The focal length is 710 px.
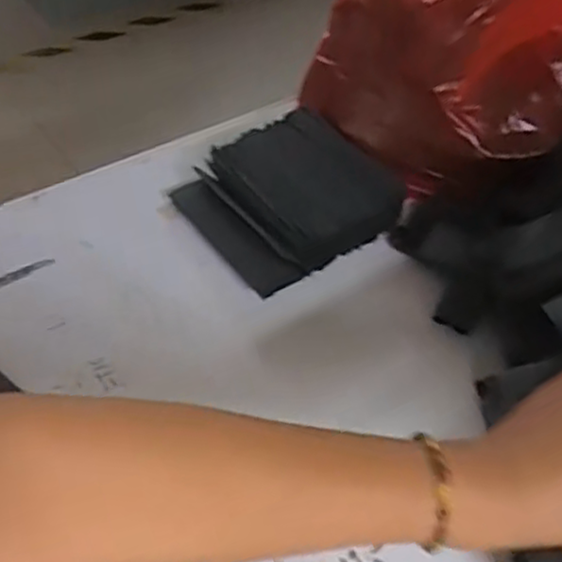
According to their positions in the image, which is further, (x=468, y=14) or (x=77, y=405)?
(x=468, y=14)

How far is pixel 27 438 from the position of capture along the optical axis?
0.915ft

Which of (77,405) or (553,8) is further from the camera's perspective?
(553,8)

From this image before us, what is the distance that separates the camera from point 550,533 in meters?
0.34

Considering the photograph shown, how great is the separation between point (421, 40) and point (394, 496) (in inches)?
17.63

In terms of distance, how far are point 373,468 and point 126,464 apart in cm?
11.4

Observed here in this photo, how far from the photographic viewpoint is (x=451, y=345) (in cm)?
59.9

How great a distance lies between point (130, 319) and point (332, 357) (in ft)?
0.57

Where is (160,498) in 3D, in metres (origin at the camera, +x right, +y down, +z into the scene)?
(-0.050, 0.090, 0.294)

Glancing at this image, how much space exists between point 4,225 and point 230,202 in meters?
0.21

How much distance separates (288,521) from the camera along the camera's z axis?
31.6 cm

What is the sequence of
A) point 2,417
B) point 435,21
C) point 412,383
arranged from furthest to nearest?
point 435,21 → point 412,383 → point 2,417

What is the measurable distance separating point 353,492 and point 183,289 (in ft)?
1.10

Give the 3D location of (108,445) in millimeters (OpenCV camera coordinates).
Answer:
(-71, 67, 290)

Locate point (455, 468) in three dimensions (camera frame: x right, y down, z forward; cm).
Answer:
(8.4, 9.0, 34.4)

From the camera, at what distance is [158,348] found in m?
0.59

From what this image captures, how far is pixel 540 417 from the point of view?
14.42 inches

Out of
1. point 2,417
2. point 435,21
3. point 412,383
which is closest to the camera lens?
point 2,417

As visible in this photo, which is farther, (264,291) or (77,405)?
(264,291)

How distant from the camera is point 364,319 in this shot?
60.0cm

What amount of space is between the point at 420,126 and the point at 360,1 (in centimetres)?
15.1

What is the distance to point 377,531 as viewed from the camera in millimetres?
329

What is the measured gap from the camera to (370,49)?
0.69m
